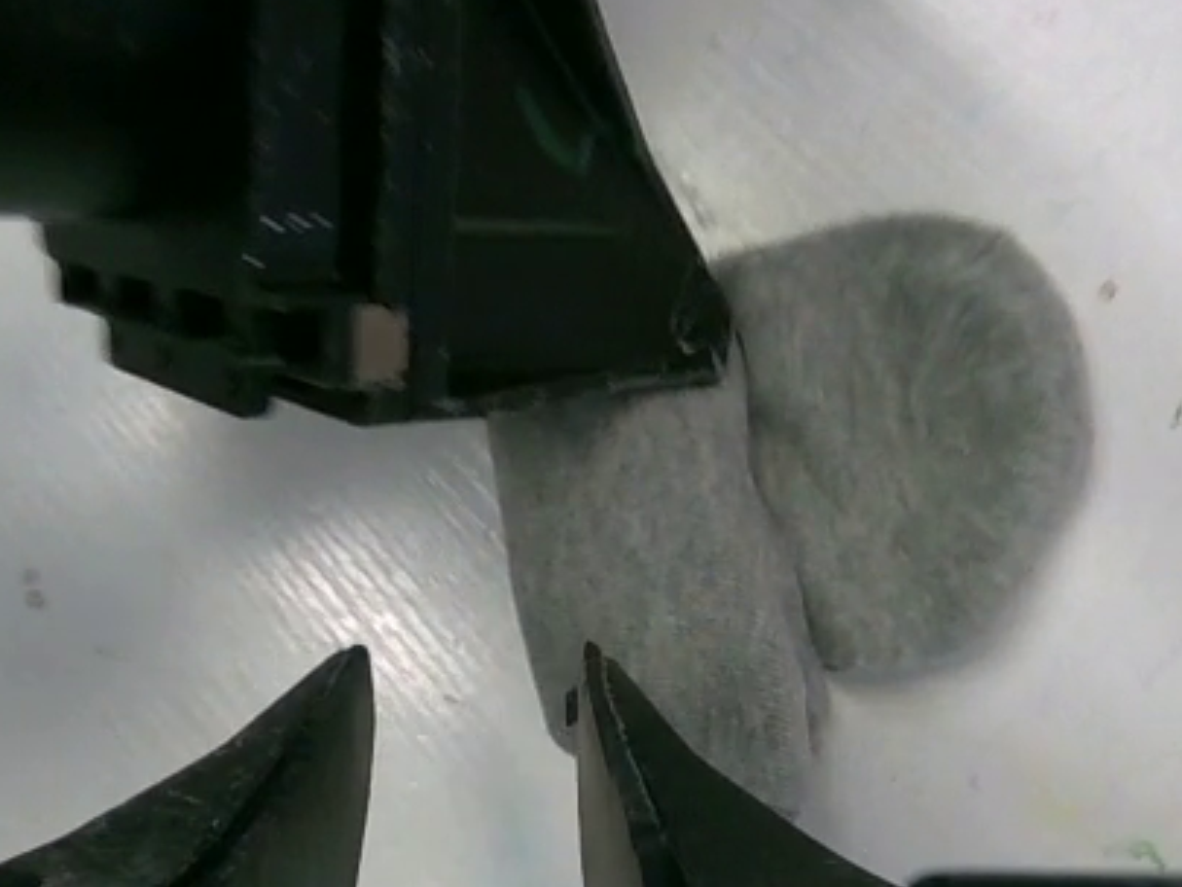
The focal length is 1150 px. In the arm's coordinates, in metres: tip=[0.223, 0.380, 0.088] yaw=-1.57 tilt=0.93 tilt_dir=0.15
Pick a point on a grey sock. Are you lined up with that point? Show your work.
Grey sock: at (885, 453)
Spot straight below the gripper: (540, 660)
Gap right in the image ≈ 0.060 m
Gap up in the image ≈ 0.036 m
Image right, in the arm's axes = (cos(yaw), sin(yaw)) = (cos(-1.57), sin(-1.57)) = (0.001, -1.000)
Image up, in the arm's axes = (-sin(yaw), cos(yaw)) = (1.000, 0.001)
Move = gap right × image right + gap up × image up = 0.060 × (0.001, -1.000) + 0.036 × (1.000, 0.001) = (0.036, -0.060) m
Target = tip + move = (0.223, 0.380) + (0.036, -0.060) = (0.259, 0.320) m
Length of the move = √(0.036² + (-0.060)²) = 0.070 m
Lined up (within 0.02 m)? 0.070 ≥ 0.02, so no
